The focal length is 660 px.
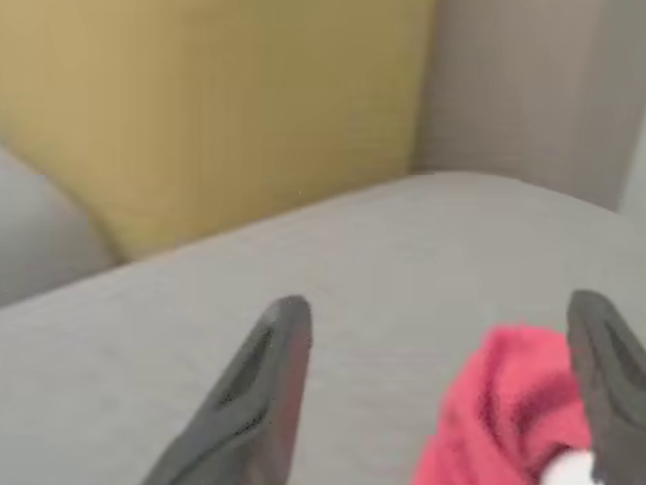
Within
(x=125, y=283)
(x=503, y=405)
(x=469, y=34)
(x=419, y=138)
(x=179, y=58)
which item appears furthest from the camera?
(x=419, y=138)

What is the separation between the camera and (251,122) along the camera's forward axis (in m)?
0.54

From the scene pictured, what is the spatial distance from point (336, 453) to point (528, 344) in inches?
4.00

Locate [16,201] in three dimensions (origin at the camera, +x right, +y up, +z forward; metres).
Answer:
(-0.237, 0.032, 0.564)

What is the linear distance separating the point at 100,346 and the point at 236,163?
0.25 meters

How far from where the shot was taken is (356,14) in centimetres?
57.1

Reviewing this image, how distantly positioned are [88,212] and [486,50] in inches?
15.99

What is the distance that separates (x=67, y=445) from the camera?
0.27m

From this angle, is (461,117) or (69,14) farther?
(461,117)

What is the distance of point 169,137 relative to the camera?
539 millimetres

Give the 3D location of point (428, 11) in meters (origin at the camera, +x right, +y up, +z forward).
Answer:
(0.104, 0.228, 0.648)

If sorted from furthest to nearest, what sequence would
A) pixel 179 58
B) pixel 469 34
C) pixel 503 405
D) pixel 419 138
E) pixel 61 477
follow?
1. pixel 419 138
2. pixel 469 34
3. pixel 179 58
4. pixel 61 477
5. pixel 503 405

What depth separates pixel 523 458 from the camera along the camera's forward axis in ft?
0.63

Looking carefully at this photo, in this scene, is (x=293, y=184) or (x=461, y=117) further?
(x=461, y=117)

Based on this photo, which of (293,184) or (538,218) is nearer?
(538,218)

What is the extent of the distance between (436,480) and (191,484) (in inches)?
6.15

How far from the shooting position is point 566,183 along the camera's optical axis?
65.2 cm

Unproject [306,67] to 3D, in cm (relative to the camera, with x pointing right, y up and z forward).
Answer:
(-1.2, 14.3, 55.3)

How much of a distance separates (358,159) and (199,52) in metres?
0.19

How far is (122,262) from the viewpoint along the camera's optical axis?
2.013ft

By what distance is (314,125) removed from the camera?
58.4 cm

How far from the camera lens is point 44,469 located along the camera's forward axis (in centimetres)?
25.8

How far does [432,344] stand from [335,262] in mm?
108
